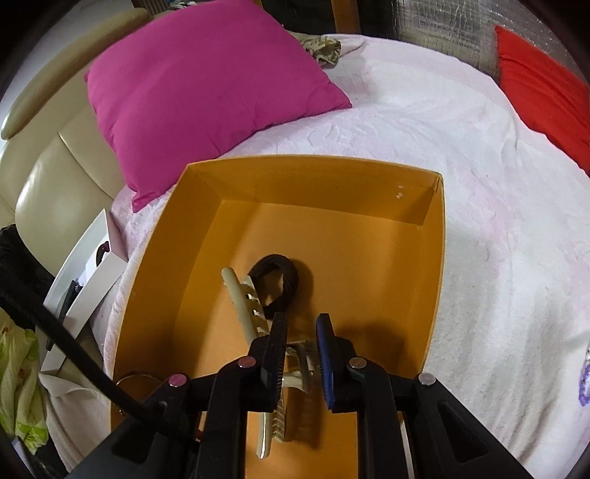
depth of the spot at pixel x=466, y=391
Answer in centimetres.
11.1 cm
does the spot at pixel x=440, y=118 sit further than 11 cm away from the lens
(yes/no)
yes
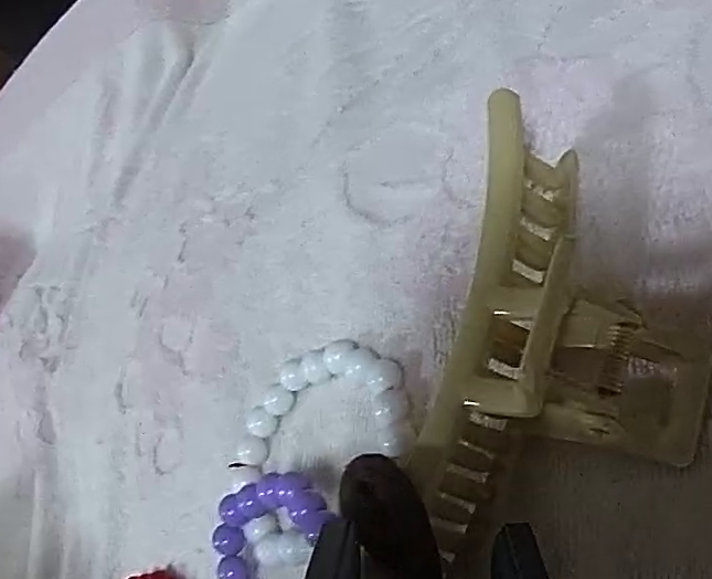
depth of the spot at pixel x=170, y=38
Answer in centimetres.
47.7 cm
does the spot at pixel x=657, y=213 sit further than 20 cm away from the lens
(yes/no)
no
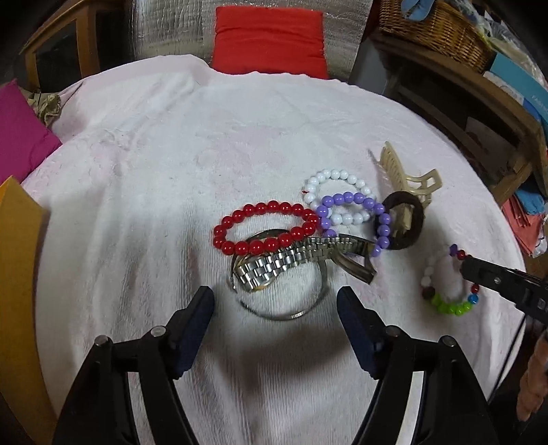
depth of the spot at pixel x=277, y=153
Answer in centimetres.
19.3 cm
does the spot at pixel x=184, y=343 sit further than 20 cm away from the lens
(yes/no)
no
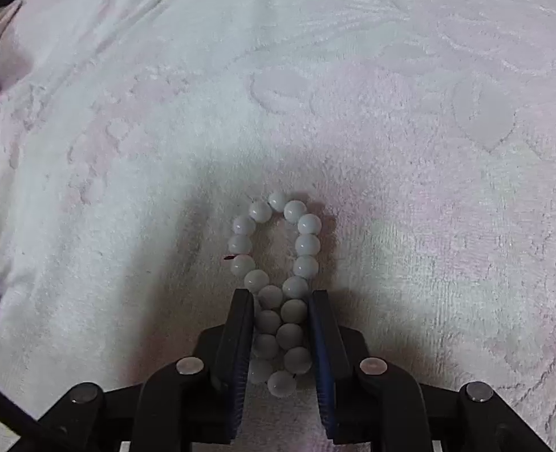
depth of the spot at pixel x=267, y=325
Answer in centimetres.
12.0 cm
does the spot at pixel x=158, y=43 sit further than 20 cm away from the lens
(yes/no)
yes
